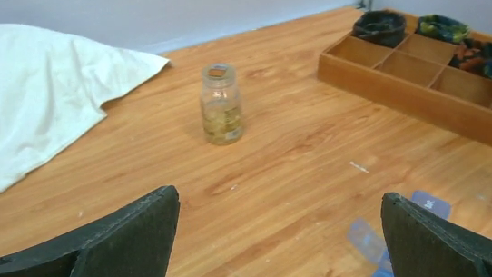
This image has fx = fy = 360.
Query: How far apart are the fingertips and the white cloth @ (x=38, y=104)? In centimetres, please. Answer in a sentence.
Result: The distance from the fingertips to the white cloth @ (x=38, y=104) is 44.6 cm.
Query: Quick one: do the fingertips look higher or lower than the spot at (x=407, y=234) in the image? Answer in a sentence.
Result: The fingertips are higher in the image.
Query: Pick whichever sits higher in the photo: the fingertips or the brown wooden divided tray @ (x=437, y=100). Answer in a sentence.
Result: In the photo, the brown wooden divided tray @ (x=437, y=100) appears higher than the fingertips.
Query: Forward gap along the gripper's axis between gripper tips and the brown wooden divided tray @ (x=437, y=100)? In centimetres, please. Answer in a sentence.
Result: Looking down the gripper's axis, the fingertips are behind the brown wooden divided tray @ (x=437, y=100) by 29.3 cm.
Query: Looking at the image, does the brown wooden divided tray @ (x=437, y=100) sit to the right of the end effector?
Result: Yes.
